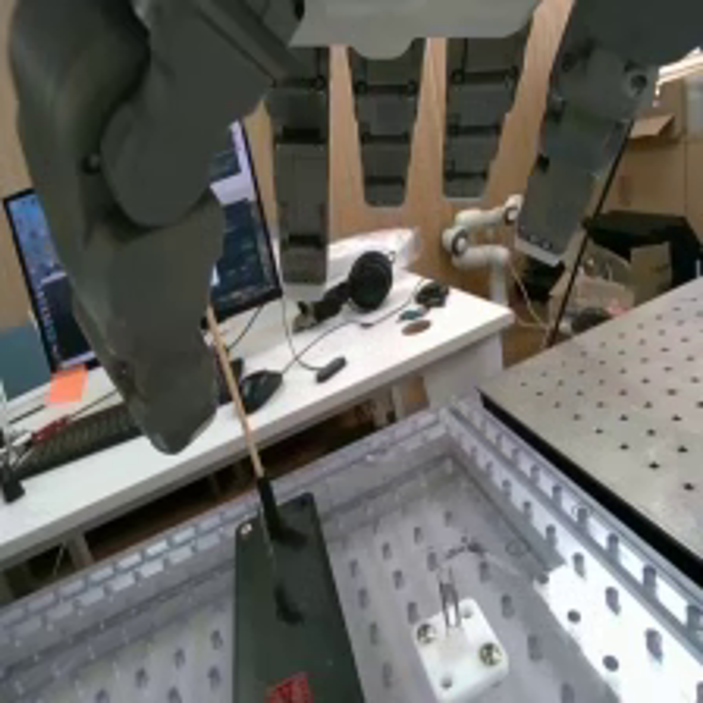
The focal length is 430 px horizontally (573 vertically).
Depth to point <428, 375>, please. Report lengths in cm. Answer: I'd estimate 78.4 cm.
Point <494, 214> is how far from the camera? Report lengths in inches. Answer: Point <494, 214> sits about 101.5 in away.
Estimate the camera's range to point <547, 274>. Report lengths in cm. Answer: Depth: 279.2 cm.
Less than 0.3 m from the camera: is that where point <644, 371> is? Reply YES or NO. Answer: NO
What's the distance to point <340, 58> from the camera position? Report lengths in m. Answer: It's about 2.318 m away.
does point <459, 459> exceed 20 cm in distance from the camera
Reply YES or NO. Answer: YES
